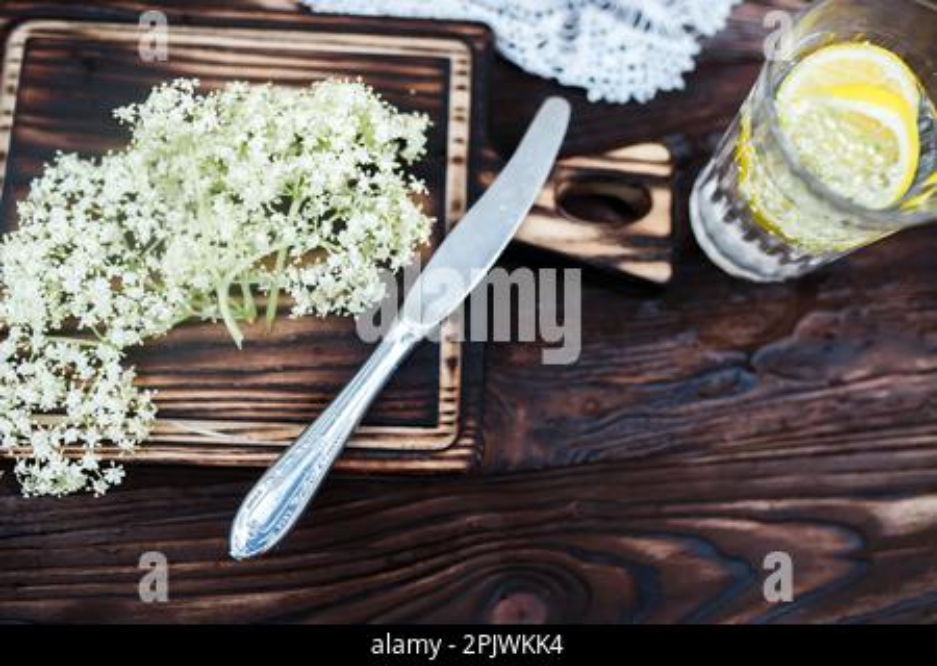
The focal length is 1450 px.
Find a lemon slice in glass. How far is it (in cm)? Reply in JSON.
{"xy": [854, 142], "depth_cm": 53.9}
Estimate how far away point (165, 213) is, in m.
0.554
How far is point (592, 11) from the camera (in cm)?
59.1
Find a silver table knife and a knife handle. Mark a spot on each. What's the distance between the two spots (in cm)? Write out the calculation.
Silver table knife: pixel (402, 336), depth ≈ 53.4 cm
Knife handle: pixel (315, 452), depth ≈ 52.2 cm
Difference across the image ≈ 5.2 cm
Depth difference = 53.4 − 52.2 = 1.2 cm
Total distance = √(difference across the image² + depth difference²) = √(5.2² + 1.2²) = 5.3 cm
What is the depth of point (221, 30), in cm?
57.3
